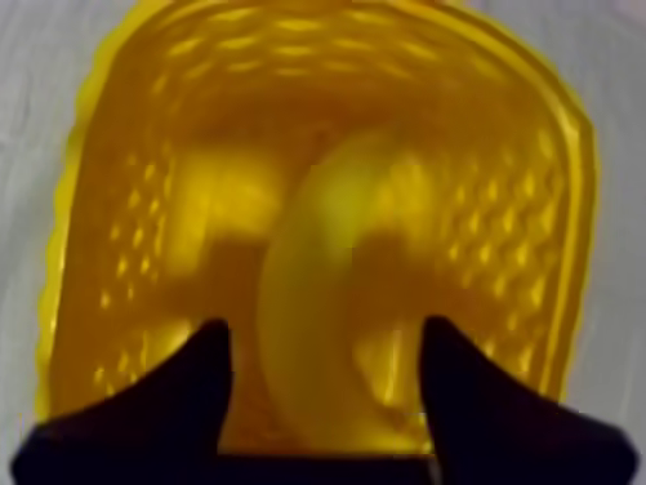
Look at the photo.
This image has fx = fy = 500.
Query: Depth reading at the surface at 364,61? [centimetres]
Result: 18.9 cm
Query: Calculate the distance from the surface at 513,25 to the surface at 364,61. [centimetres]
Result: 14.3 cm
Query: What is the true 3D distance from the surface at 507,39 to the surface at 13,410? [centimetres]
Result: 30.0 cm
Query: Of the surface at 13,410 and the surface at 642,341, which has the smaller depth?
Result: The surface at 13,410
